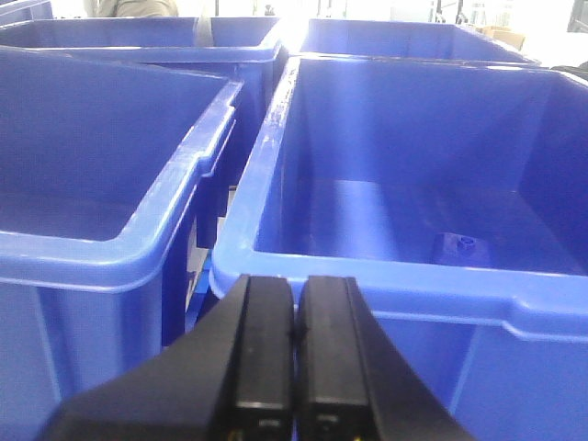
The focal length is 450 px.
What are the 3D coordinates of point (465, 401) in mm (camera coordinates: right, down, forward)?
(79, 89, 199)

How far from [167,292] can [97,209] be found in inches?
12.91

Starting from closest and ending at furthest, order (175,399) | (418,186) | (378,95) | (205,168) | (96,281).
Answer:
(175,399)
(96,281)
(205,168)
(378,95)
(418,186)

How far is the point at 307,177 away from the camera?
24.78 inches

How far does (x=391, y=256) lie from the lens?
47.8 cm

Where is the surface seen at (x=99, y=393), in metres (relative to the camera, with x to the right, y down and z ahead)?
(-0.026, 0.027, 0.063)

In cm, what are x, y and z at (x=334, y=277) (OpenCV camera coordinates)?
(1.3, 2.1, 12.0)

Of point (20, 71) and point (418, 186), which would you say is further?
point (418, 186)

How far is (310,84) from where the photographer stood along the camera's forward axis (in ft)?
1.942

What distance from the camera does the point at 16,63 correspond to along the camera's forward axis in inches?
18.93

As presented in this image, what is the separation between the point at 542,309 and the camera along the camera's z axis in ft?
0.540

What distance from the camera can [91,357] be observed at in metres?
0.210

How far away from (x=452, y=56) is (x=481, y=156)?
0.446m

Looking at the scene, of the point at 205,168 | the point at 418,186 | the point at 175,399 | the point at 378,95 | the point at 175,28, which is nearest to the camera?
the point at 175,399

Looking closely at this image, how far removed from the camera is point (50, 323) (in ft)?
0.646

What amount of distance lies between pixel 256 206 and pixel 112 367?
10.1 cm

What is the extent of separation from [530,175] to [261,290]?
580mm

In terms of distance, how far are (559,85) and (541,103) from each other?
31 mm

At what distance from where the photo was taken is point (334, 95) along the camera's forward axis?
0.595 meters

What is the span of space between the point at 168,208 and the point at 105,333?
63mm

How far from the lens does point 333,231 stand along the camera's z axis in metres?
0.521

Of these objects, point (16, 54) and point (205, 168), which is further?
point (16, 54)

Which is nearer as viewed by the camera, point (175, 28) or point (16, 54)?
point (16, 54)
